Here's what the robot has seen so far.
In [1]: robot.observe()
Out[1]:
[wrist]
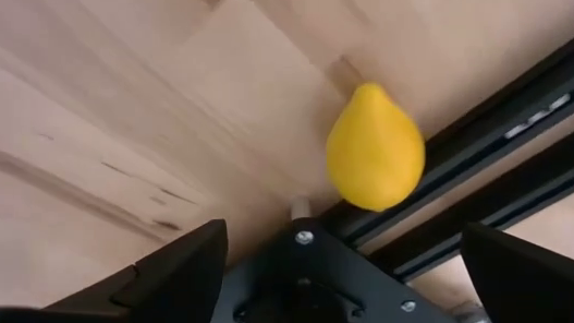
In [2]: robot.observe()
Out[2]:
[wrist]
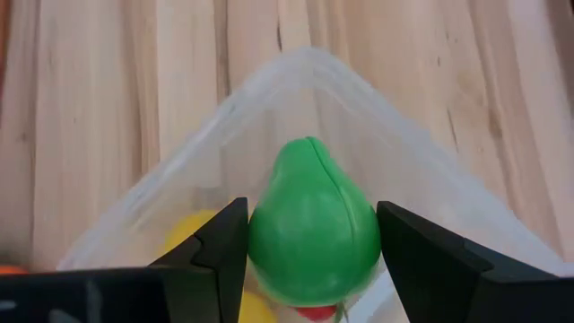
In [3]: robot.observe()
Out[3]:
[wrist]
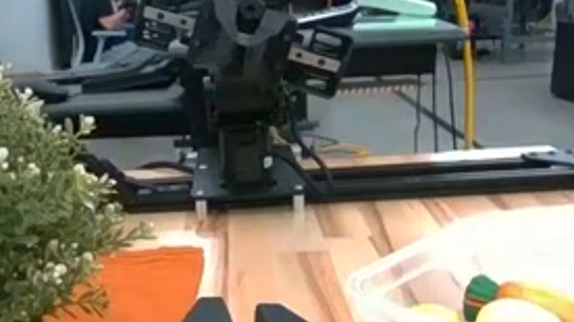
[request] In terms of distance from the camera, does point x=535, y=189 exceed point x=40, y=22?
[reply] no
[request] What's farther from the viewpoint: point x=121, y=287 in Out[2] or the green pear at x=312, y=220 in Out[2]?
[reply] green pear at x=312, y=220 in Out[2]
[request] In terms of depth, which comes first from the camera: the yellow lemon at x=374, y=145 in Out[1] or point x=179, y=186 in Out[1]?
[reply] yellow lemon at x=374, y=145 in Out[1]
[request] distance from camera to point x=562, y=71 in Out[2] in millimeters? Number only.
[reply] 192
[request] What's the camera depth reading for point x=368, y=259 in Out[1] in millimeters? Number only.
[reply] 207
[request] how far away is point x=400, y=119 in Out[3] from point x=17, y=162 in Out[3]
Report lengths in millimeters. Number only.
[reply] 3672
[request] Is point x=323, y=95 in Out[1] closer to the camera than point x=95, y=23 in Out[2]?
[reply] yes
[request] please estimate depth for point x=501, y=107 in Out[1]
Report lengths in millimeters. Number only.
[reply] 163
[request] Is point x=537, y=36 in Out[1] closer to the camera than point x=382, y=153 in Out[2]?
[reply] yes
